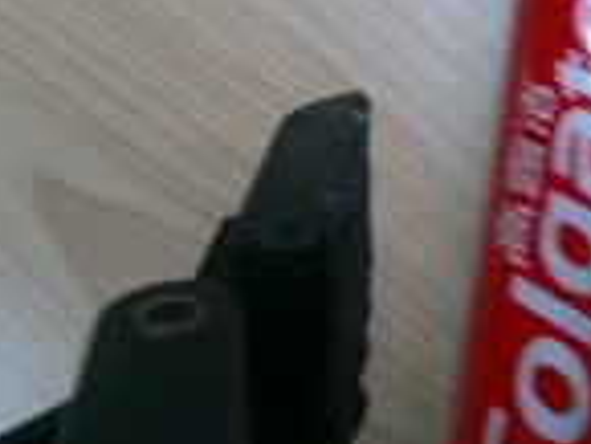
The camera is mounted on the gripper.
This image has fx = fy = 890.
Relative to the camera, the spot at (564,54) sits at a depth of 11.7 cm.
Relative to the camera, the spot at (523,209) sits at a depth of 11.7 cm.
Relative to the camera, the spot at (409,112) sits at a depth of 15.2 cm.
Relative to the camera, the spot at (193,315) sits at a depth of 7.2 cm.
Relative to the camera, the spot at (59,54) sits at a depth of 17.0 cm.
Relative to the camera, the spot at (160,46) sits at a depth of 16.5 cm.
